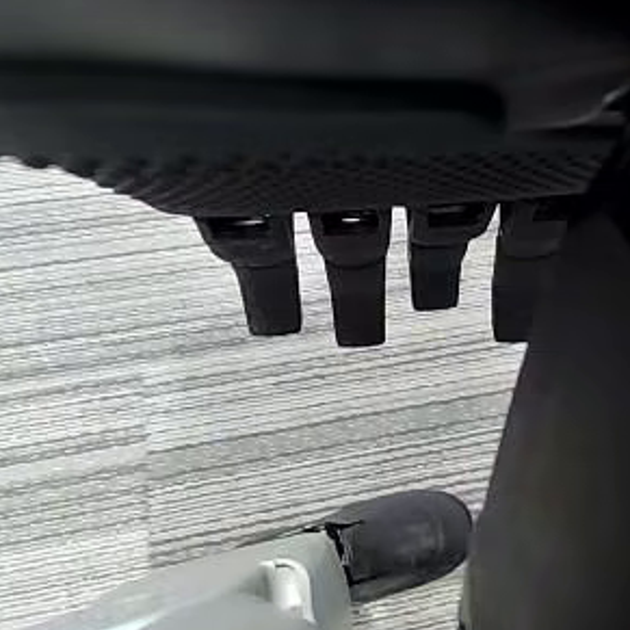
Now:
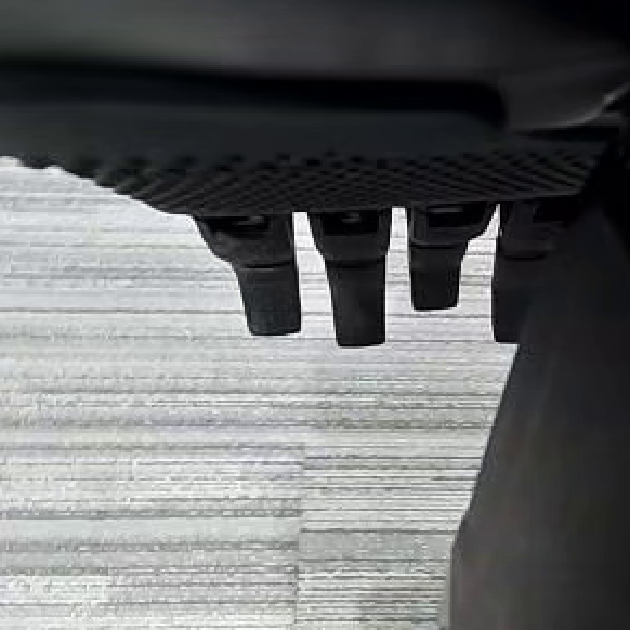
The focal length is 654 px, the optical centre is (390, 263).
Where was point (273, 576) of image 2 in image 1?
[124, 499]
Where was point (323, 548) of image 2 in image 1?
[169, 464]
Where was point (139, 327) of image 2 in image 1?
out of view
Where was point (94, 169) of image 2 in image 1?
on the gripper
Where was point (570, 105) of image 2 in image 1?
on the gripper
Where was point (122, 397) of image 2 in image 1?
out of view
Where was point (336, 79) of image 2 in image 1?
on the gripper
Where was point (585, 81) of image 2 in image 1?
on the gripper
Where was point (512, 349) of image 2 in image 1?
hidden
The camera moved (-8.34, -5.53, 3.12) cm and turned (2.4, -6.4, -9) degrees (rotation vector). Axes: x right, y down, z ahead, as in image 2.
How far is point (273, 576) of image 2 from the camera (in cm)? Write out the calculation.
Match in image 1: (124, 499)
Lens distortion: small
With the camera's turn undone = (124, 499) rotated by (-2.4, 6.4, 9) degrees = (168, 482)
Parallax in x = 168 - 273 = -105 px
Pixels from centre = 168 - 390 = -222 px
Depth = (focal length * move right - pixels from centre * move ahead) / parallax = (654 * (-8.34) - (-222) * 3.12) / (-105) = (-5454.36 - (-692.64)) / (-105) = -4761.72 / (-105) = 45.3 cm
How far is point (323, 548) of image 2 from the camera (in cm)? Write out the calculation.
Match in image 1: (169, 464)
Lens distortion: small
With the camera's turn undone = (169, 464) rotated by (-2.4, 6.4, 9) degrees = (215, 456)
Parallax in x = 215 - 323 = -108 px
Pixels from centre = 215 - 390 = -175 px
Depth = (focal length * move right - pixels from centre * move ahead) / parallax = (654 * (-8.34) - (-175) * 3.12) / (-108) = (-5454.36 - (-546)) / (-108) = -4908.36 / (-108) = 45.4 cm
